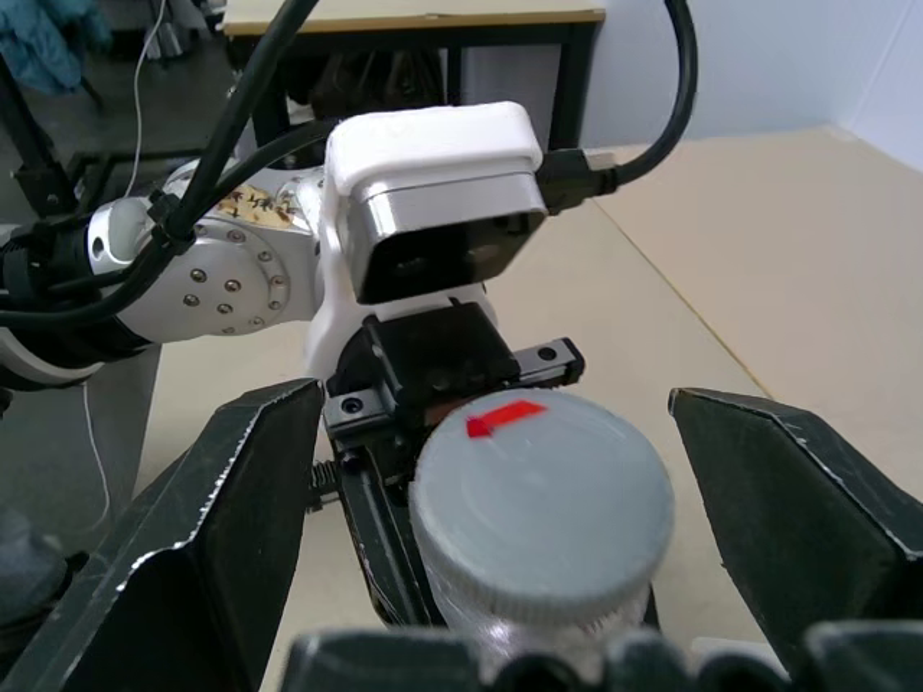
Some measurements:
1. What's the grasp width for the lid at (542, 505) (mm)? Answer in JSON.
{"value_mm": 43}
2. From where this photo was taken, how far away is the lid at (542, 505) (mm)? Answer in JSON.
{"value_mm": 91}
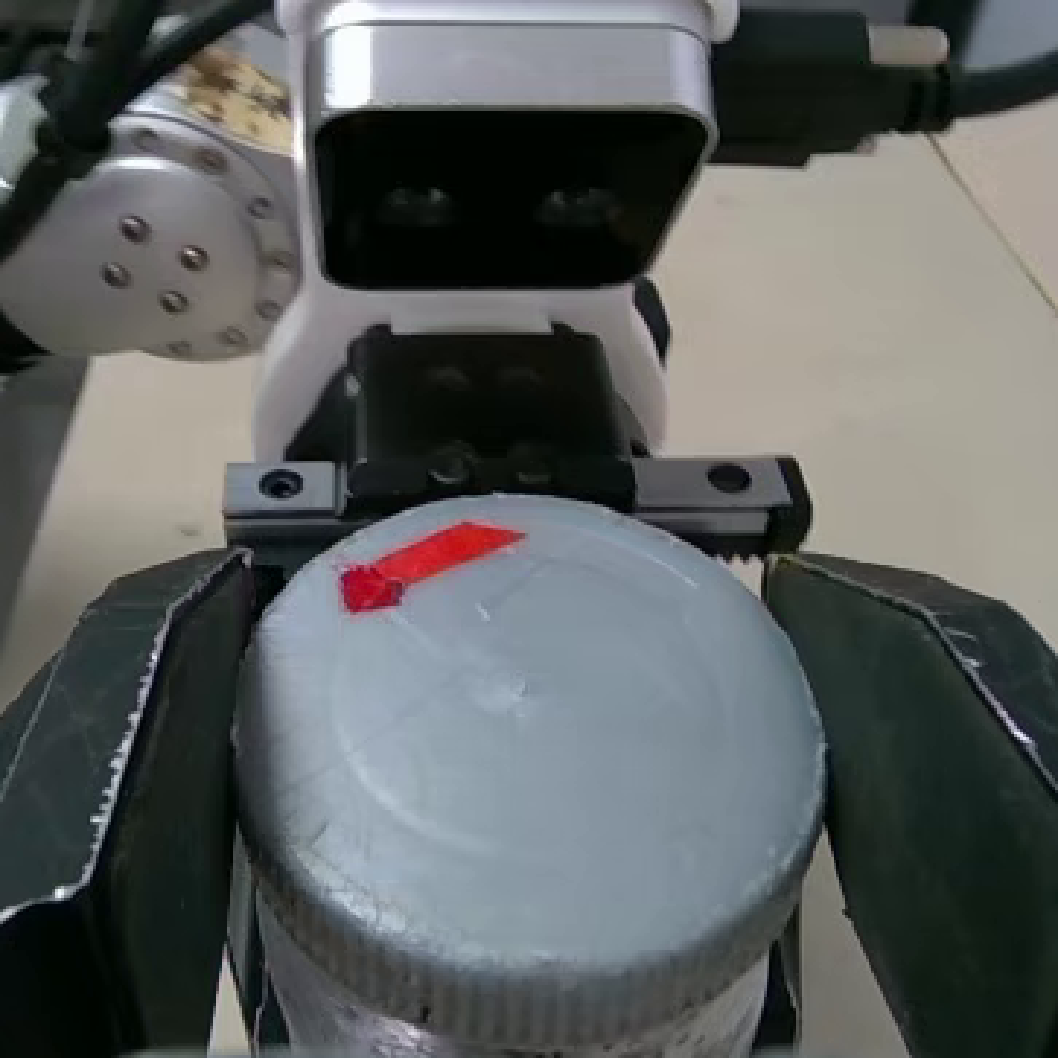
3. From where this photo was taken, how far away is the lid at (531, 747) (mm)? Answer in JSON.
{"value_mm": 85}
